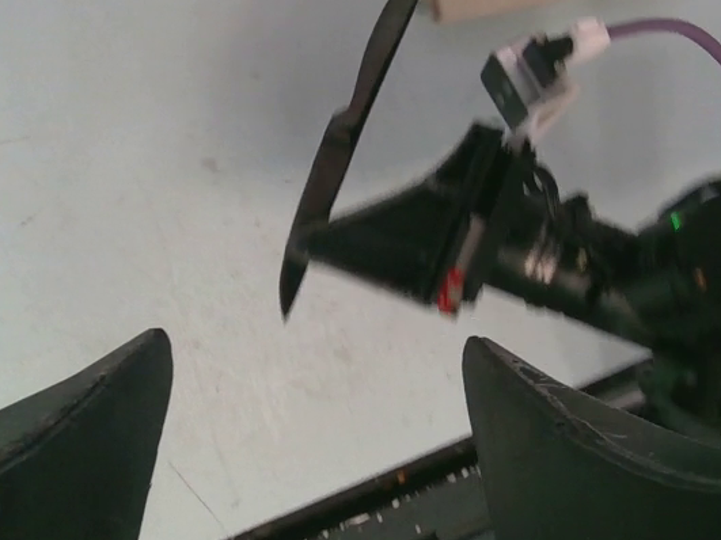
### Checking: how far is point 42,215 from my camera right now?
36.1cm

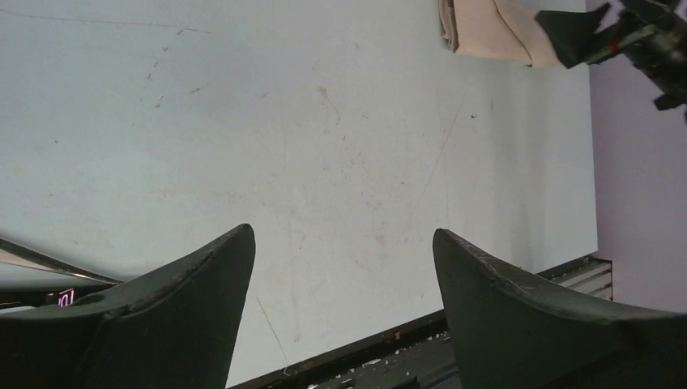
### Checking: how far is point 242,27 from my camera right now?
31.4cm

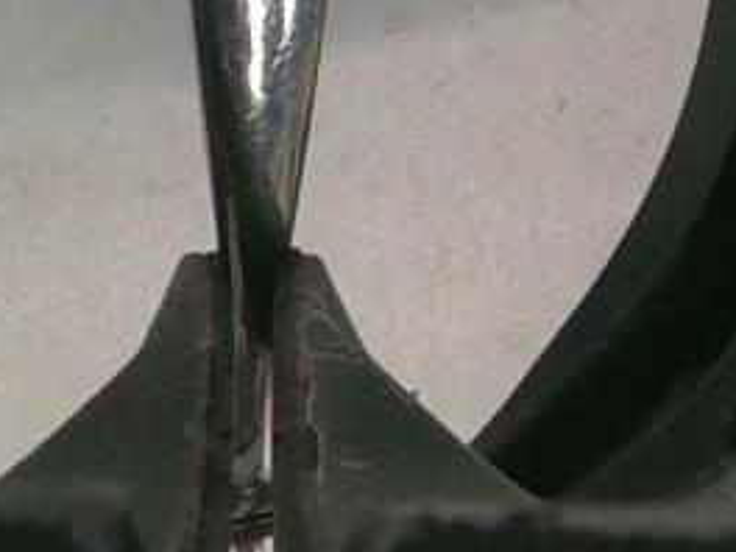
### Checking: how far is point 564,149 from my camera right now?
32.7cm

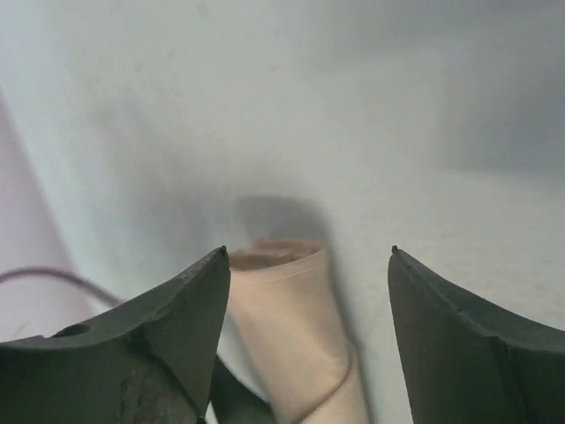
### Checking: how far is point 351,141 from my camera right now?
19.1cm

